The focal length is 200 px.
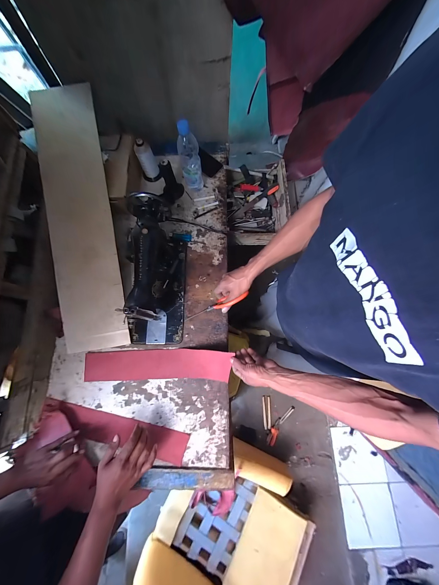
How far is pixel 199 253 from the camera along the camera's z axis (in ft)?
2.39

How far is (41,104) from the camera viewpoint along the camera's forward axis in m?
0.62

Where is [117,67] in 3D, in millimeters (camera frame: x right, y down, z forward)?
(-346, -764, 677)

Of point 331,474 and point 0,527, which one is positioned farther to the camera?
point 331,474

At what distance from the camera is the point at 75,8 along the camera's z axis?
0.51 meters

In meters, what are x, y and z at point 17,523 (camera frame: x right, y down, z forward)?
(-0.531, 0.608, 0.524)

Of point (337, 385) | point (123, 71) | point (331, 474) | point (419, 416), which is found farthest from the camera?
point (331, 474)

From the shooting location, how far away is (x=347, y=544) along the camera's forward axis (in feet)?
3.53

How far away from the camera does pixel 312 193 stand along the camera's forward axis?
1.29 meters

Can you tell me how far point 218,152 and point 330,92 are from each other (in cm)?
41.9

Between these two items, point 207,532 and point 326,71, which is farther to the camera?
point 207,532

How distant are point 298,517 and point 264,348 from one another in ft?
2.68

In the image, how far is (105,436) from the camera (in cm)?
61.5

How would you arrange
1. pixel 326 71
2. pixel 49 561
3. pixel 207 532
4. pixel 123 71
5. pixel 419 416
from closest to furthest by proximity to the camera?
pixel 419 416 < pixel 49 561 < pixel 326 71 < pixel 123 71 < pixel 207 532

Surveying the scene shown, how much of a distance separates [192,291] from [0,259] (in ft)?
1.88

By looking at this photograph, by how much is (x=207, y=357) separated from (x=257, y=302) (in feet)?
2.09

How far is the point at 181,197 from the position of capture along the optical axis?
78.4cm

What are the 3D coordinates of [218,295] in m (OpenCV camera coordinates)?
(-0.003, 0.010, 0.586)

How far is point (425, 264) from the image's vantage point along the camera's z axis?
0.17 m

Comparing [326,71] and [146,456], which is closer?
[146,456]

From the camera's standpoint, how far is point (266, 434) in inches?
47.02

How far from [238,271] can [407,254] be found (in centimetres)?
37.0

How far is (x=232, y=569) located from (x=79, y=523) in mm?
921
